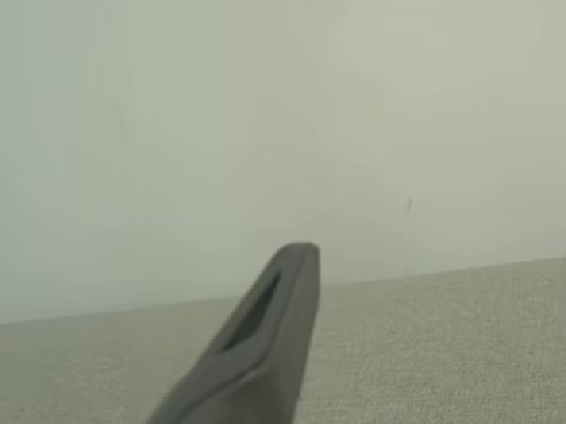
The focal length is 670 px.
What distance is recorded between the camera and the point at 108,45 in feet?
2.28

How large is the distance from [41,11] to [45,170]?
165 mm

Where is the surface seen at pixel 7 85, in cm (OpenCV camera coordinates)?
(-26.6, -12.7, 75.3)

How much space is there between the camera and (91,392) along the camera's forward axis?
1.503ft

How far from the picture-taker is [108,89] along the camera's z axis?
71.4 cm

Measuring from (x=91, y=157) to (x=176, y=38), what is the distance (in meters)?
0.16

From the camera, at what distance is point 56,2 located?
0.70m

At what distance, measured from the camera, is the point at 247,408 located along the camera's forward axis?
0.08m

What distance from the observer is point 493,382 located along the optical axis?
336 millimetres

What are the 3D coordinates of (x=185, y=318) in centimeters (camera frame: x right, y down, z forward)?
(-6.7, 7.7, 52.8)

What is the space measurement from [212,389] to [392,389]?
29.2 centimetres

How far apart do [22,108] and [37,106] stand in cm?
1.8

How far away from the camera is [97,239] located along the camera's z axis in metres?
0.79

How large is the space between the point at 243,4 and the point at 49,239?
1.151ft

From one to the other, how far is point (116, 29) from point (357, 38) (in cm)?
23.2

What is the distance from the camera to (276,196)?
0.70m

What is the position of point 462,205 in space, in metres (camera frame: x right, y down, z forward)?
(0.171, -0.005, 0.629)

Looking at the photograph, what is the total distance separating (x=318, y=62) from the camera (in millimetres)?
626
